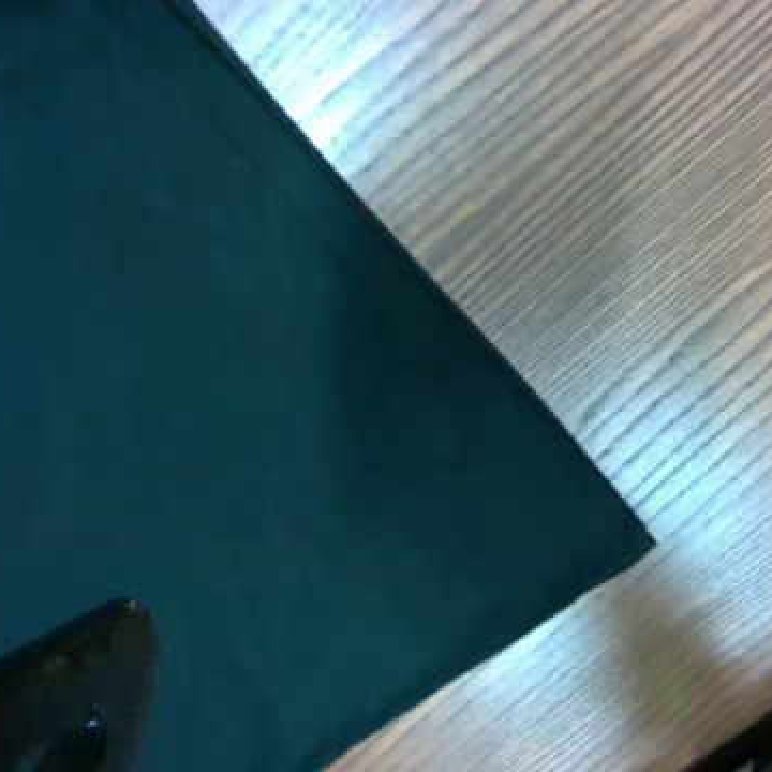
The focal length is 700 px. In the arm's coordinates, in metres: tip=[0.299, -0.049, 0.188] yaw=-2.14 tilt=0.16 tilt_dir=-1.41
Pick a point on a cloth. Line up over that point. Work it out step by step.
Cloth: at (157, 399)
Where the gripper would land: (422, 315)
Gap right in the picture ≈ -0.109 m
Gap up in the picture ≈ -0.033 m
Picture right, in the arm's axes = (cos(yaw), sin(yaw)) = (cos(-2.14), sin(-2.14)) = (-0.539, -0.842)
Picture up, in the arm's axes = (-sin(yaw), cos(yaw)) = (0.842, -0.539)
Move = gap right × picture right + gap up × picture up = -0.109 × (-0.539, -0.842) + (-0.033) × (0.842, -0.539) = (0.031, 0.110) m
Target = tip + move = (0.299, -0.049) + (0.031, 0.110) = (0.330, 0.061) m
Distance to move = √(0.031² + 0.110²) = 0.114 m
Lined up before moving (within 0.02 m)? 0.114 ≥ 0.02, so no
